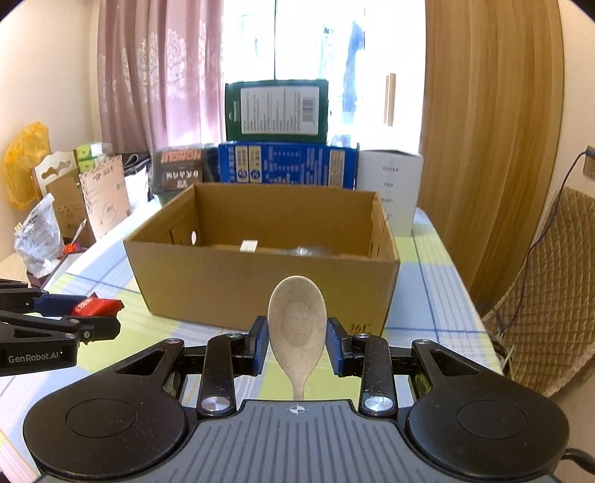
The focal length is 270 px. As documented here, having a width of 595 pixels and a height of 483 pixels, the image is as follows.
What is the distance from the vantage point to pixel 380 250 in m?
0.365

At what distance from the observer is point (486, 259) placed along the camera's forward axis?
0.766m

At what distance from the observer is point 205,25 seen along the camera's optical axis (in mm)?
1115

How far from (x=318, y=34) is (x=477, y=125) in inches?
48.20

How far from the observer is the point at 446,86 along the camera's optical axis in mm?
524

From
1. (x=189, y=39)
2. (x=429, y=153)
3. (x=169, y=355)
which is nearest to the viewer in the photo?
(x=169, y=355)

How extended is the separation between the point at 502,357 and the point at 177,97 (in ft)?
6.188

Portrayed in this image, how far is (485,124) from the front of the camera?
0.549 metres

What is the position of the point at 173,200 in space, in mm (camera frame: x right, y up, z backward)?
(-195, 90, -413)

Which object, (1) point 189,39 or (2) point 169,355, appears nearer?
(2) point 169,355

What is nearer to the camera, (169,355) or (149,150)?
(169,355)

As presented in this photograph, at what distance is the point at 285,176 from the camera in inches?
21.01

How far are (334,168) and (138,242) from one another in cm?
36.8

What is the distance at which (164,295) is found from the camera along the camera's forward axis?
34.3cm

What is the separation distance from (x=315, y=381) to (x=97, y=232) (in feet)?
4.074

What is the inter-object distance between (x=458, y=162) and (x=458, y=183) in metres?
0.063

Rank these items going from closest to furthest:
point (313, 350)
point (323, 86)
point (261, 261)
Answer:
point (313, 350) → point (261, 261) → point (323, 86)

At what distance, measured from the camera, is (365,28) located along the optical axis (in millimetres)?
1242

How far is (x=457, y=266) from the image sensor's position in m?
0.795

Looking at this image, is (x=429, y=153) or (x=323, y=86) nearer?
(x=323, y=86)

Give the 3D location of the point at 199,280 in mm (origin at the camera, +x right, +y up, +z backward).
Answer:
(-113, -28, -316)

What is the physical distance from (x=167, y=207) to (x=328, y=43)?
151.2cm

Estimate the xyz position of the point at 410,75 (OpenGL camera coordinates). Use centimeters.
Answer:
(34.1, 53.4, -64.3)
